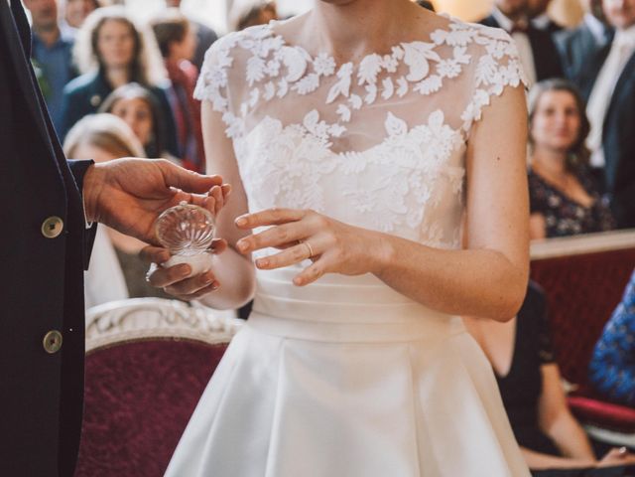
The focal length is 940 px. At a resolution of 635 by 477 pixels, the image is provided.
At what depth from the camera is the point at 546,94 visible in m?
4.97

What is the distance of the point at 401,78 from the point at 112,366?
2.88ft

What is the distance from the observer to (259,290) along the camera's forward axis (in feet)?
5.92

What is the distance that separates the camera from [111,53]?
174 inches

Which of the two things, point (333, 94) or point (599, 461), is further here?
point (599, 461)

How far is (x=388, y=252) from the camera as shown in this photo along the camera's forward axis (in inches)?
57.4

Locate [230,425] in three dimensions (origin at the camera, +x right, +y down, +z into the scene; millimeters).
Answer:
(-156, 335, 1685)

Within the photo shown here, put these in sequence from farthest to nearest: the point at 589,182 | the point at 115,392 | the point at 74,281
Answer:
the point at 589,182
the point at 115,392
the point at 74,281

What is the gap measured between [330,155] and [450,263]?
342 millimetres

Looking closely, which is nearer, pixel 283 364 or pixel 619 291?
pixel 283 364

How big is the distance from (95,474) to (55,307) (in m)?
0.82

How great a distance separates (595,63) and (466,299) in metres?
4.35

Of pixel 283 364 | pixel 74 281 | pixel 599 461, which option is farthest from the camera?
pixel 599 461

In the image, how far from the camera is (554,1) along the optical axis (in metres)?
5.50

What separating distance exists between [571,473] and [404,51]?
1484 millimetres

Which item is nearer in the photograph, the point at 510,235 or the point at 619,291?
the point at 510,235

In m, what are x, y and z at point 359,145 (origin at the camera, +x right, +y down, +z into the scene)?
(0.08, -0.17, 1.75)

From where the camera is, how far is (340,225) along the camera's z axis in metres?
1.41

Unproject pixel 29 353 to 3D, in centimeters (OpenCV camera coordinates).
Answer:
(-39, 16, 128)

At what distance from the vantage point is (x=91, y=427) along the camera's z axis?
6.57 feet

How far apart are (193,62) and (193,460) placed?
3269 mm

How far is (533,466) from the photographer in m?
2.97

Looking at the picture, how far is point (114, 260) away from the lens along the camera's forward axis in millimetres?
3779
